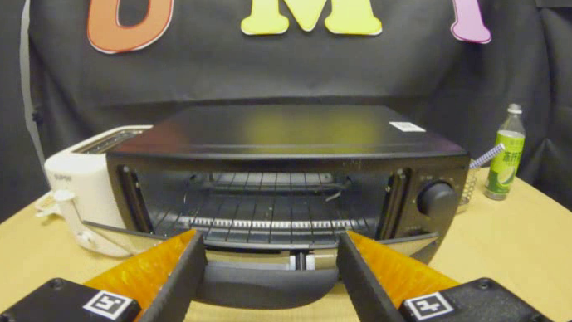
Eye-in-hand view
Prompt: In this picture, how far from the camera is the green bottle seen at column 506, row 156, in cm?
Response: Approx. 36.1 cm.

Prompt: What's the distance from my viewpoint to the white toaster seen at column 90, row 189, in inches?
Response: Approx. 9.4 in.

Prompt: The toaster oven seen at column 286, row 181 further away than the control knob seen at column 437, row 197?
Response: Yes.

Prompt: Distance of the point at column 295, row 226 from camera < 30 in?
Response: Yes.

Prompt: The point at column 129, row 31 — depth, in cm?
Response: Approx. 52.2 cm.

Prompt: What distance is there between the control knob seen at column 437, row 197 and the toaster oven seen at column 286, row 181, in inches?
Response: Approx. 10.6 in.

